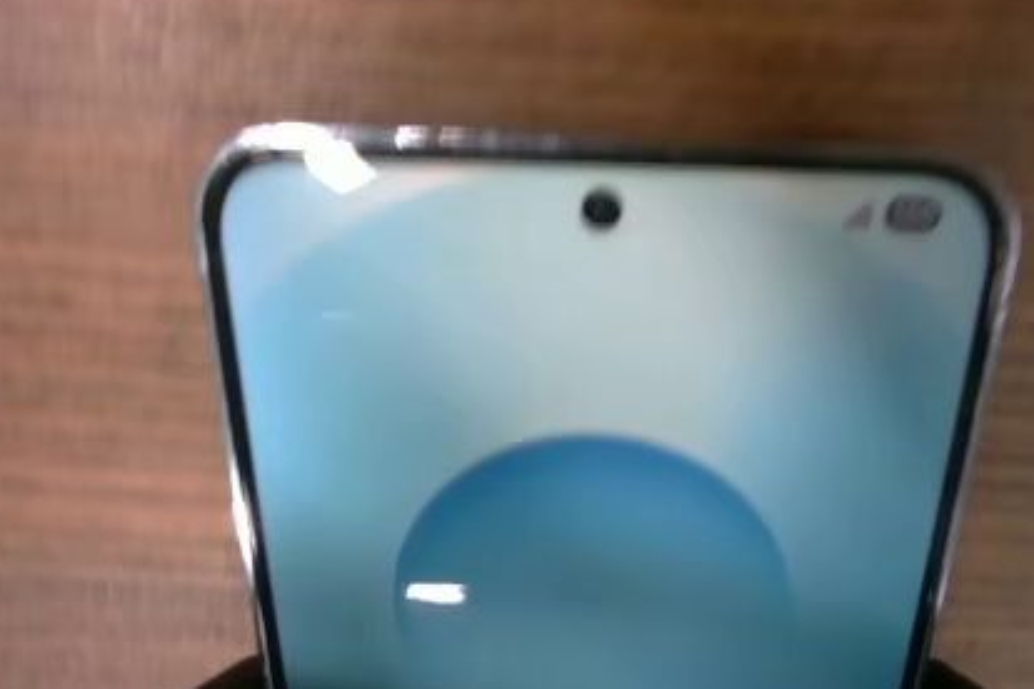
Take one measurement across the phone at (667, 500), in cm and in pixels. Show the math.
True size: about 7.1 cm
Edges: (236, 490), (958, 507)
Apparent size = sqrt((958 - 236)^2 + (507 - 490)^2) = 722 px
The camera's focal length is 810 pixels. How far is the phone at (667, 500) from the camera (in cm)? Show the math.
Distance = focal length * true size / apparent size = 810 * 7.1 / 722 = 8.0 cm
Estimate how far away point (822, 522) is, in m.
0.080
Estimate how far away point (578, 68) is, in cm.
7.4
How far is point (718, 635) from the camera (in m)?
0.084
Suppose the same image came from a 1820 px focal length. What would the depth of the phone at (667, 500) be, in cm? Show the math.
Distance = focal length * true size / apparent size = 1820 * 7.1 / 722 = 17.9 cm
